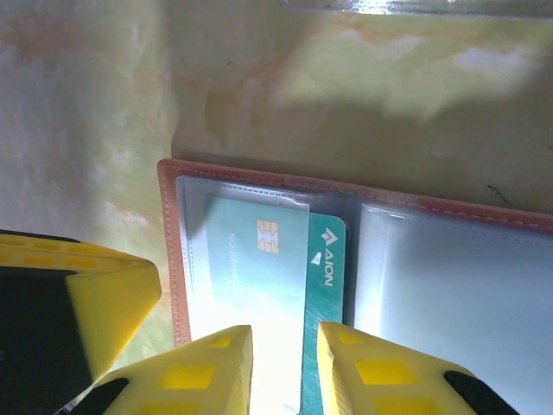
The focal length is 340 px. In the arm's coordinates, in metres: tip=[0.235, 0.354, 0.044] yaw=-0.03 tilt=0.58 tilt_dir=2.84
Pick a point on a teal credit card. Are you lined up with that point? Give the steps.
Teal credit card: pixel (327, 229)
Where the gripper would land: (319, 303)
Offset right in the picture ~ 0.002 m
Offset up in the picture ~ 0.026 m
Picture right, in the arm's axes = (cos(yaw), sin(yaw)) = (cos(-0.03), sin(-0.03)) = (1.000, -0.030)
Picture up, in the arm's axes = (-sin(yaw), cos(yaw)) = (0.030, 1.000)
Move = offset right * picture right + offset up * picture up = 0.002 * (1.000, -0.030) + 0.026 * (0.030, 1.000) = (0.003, 0.026) m
New position = tip + move = (0.235, 0.354) + (0.003, 0.026) = (0.238, 0.380) m
Length of the move = sqrt(0.003**2 + 0.026**2) = 0.026 m
Lined up (within 0.02 m)? 0.026 >= 0.02, so no
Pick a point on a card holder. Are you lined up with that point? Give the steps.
Card holder: pixel (450, 278)
Where the gripper would land: (319, 303)
Offset right in the picture ~ 0.036 m
Offset up in the picture ~ 0.018 m
Picture right, in the arm's axes = (cos(yaw), sin(yaw)) = (cos(-0.03), sin(-0.03)) = (1.000, -0.030)
Picture up, in the arm's axes = (-sin(yaw), cos(yaw)) = (0.030, 1.000)
Move = offset right * picture right + offset up * picture up = 0.036 * (1.000, -0.030) + 0.018 * (0.030, 1.000) = (0.037, 0.017) m
New position = tip + move = (0.235, 0.354) + (0.037, 0.017) = (0.272, 0.371) m
Length of the move = sqrt(0.037**2 + 0.017**2) = 0.041 m
Lined up (within 0.02 m)? 0.041 >= 0.02, so no
